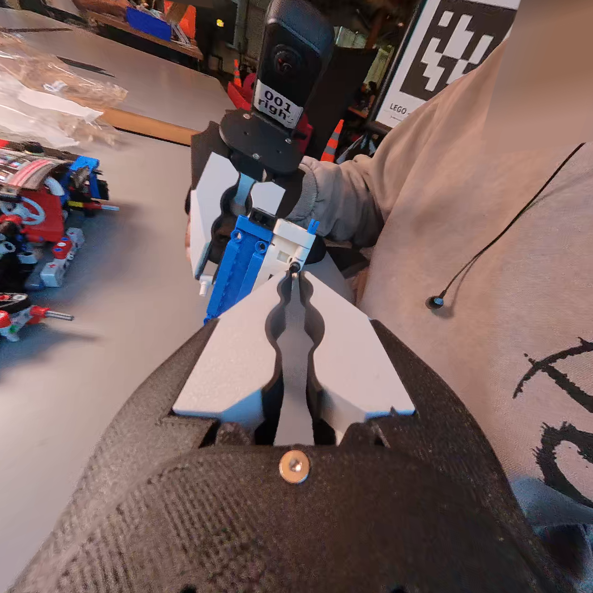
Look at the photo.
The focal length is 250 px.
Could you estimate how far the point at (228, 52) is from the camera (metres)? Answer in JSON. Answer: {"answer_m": 4.414}
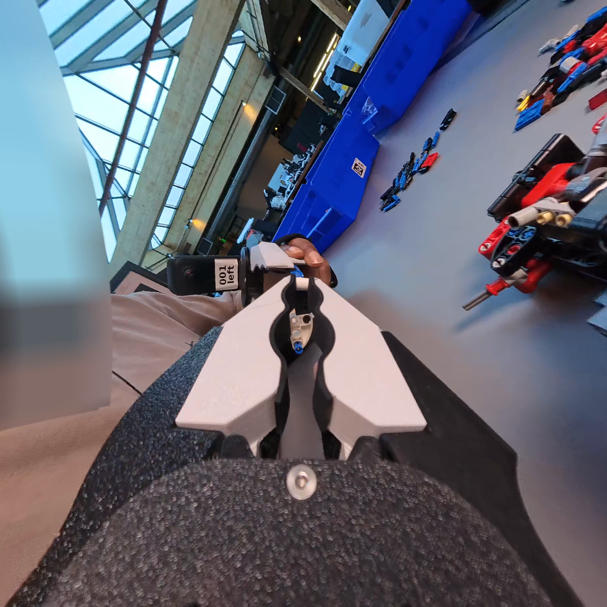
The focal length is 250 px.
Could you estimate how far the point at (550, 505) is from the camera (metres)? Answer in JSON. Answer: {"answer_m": 0.089}
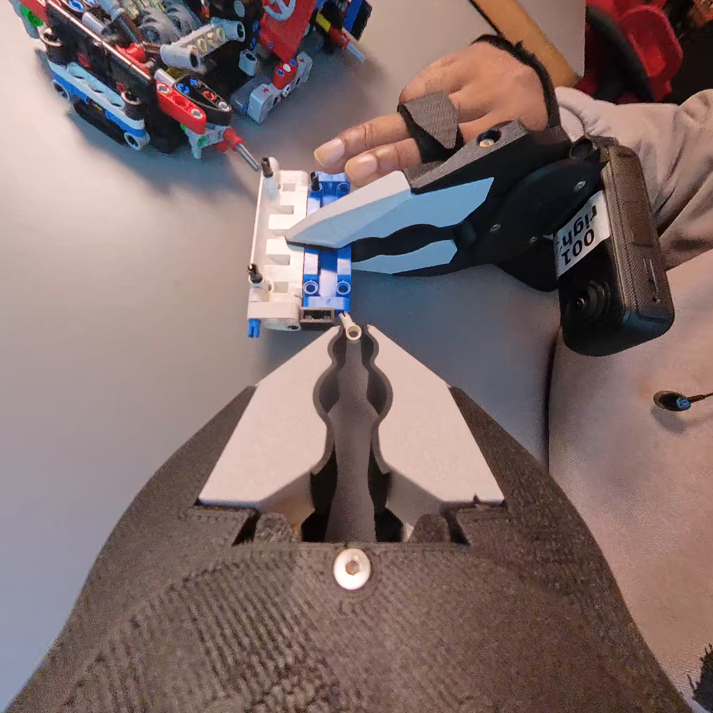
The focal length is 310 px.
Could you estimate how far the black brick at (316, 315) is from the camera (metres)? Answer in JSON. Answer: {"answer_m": 0.149}
